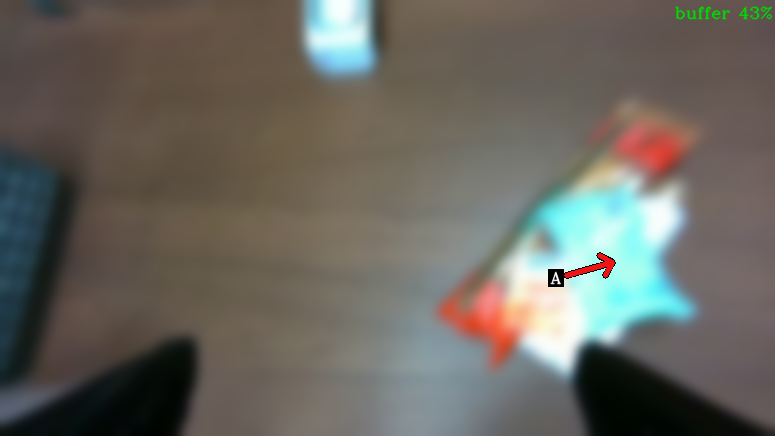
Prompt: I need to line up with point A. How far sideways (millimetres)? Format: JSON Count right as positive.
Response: {"right_mm": 205}

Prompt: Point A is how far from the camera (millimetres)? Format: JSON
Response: {"result_mm": 353}

